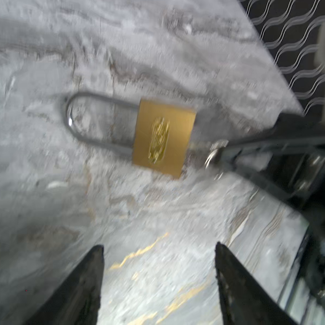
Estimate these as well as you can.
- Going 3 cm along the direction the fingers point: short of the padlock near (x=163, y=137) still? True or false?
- True
